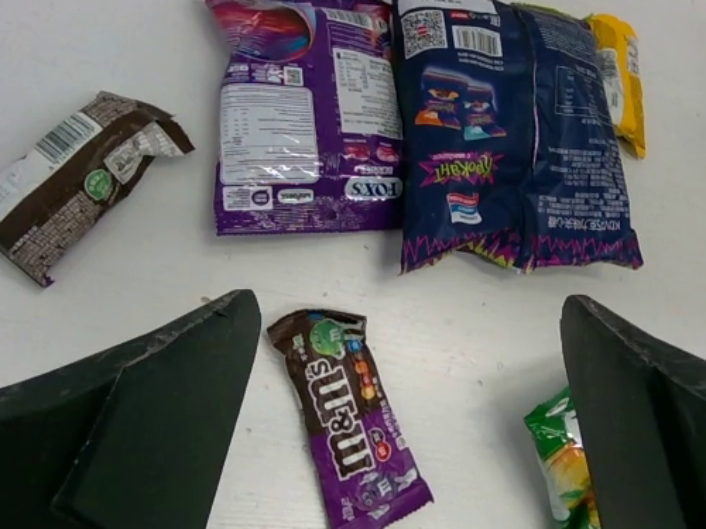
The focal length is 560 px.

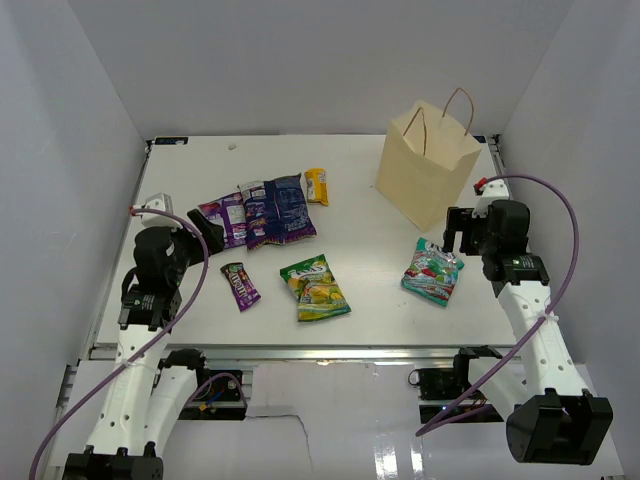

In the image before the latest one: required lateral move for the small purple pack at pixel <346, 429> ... left
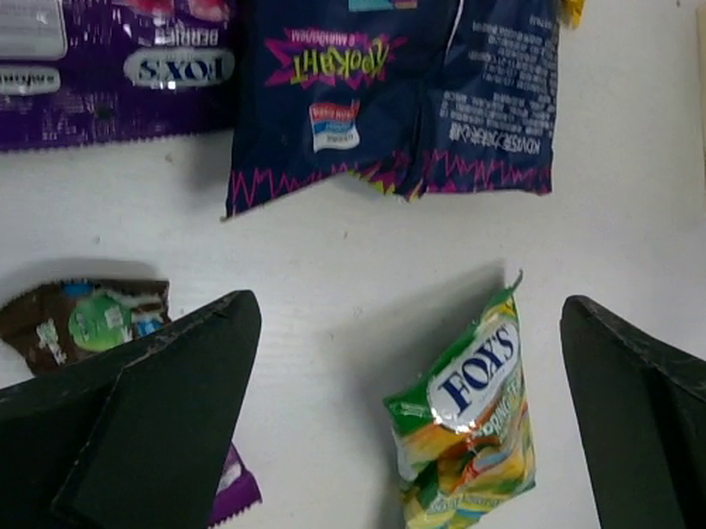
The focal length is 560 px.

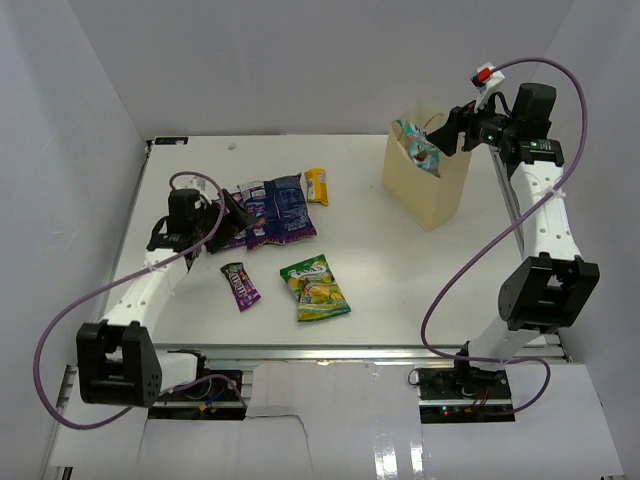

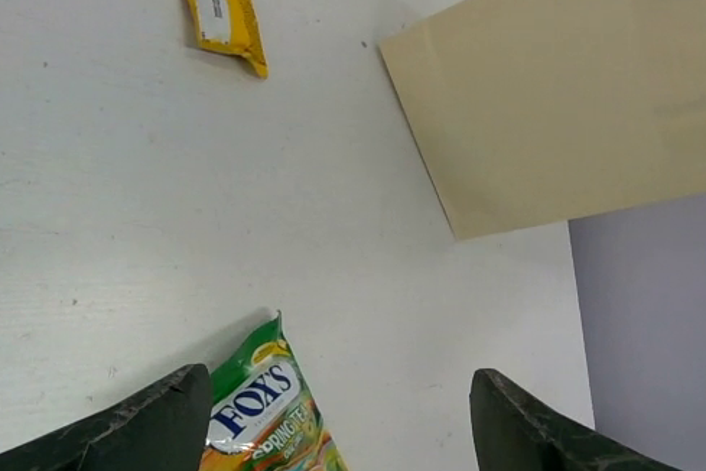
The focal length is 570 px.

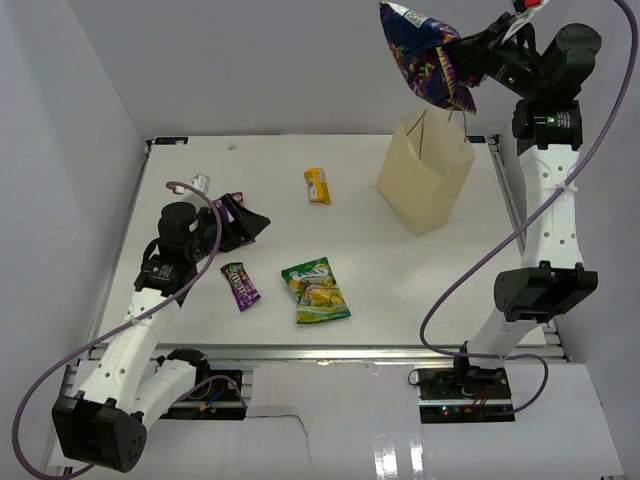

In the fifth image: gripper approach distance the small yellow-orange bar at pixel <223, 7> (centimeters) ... 32.8
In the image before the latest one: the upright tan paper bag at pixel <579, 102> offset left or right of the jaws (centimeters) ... right 17.6
